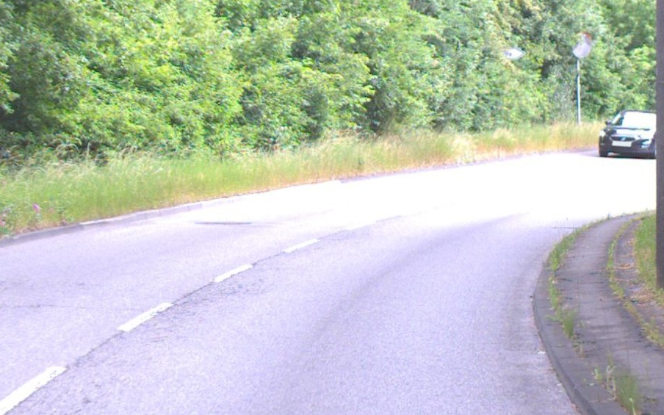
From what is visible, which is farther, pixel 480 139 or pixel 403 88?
pixel 480 139

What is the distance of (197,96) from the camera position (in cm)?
4649

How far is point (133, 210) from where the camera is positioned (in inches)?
1494

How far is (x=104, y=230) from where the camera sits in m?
35.3

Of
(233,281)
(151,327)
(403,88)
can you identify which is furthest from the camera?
(403,88)

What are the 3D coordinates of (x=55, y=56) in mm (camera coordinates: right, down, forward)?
(-4333, -2346, 39313)

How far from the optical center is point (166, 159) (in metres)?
42.4

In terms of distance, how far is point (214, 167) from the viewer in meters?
45.6

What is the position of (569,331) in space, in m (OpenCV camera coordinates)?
(1.90, 0.99, 20.27)

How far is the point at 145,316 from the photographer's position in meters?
22.0

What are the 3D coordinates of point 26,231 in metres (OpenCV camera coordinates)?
(-3.78, 0.30, 31.04)

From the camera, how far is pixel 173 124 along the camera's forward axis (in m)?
45.0

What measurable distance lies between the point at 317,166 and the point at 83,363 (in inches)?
1385

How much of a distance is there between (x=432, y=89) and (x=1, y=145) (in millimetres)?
26495

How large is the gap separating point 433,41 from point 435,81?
108cm

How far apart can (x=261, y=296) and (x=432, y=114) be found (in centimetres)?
4117

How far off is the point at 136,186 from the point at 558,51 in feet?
130

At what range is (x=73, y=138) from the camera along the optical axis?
42.7 m

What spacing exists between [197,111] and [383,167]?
12764 millimetres

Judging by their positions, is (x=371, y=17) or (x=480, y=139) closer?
(x=371, y=17)

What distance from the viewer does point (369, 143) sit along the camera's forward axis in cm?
5702

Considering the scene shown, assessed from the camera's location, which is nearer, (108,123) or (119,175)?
(119,175)

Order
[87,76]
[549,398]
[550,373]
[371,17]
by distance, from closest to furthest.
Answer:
[549,398] < [550,373] < [87,76] < [371,17]
